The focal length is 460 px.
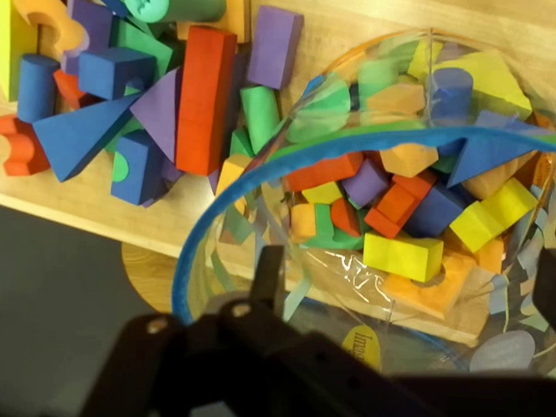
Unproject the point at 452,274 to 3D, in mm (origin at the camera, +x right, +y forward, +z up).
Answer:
(181, 461, -69)

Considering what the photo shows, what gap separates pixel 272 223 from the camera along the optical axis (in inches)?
18.67

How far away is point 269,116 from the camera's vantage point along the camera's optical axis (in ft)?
1.669

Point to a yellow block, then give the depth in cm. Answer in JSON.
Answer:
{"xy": [402, 258], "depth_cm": 46.6}

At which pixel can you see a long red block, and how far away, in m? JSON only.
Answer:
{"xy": [206, 102], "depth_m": 0.478}

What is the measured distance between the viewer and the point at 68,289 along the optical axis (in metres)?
1.913

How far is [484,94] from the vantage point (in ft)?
1.297

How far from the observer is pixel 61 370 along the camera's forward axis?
6.952 ft

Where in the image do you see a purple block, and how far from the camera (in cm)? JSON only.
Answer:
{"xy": [365, 183], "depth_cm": 45.9}

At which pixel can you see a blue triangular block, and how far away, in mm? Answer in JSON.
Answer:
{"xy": [483, 159], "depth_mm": 392}

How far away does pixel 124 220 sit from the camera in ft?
2.147

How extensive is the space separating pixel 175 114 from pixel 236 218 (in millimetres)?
152

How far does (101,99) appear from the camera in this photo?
550mm

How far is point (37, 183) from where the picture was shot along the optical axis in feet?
2.199

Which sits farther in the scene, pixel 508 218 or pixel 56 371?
pixel 56 371

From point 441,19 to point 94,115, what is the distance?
1.245 ft

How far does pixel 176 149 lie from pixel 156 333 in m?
0.426

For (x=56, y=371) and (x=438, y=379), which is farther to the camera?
(x=56, y=371)

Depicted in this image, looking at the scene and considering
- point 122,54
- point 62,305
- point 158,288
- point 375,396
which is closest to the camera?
point 375,396

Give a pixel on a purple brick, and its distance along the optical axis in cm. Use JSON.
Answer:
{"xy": [275, 47], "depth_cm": 47.6}

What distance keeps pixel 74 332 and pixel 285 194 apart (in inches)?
70.55

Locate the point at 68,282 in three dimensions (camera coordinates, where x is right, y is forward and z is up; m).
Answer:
(-0.813, 1.898, -0.292)
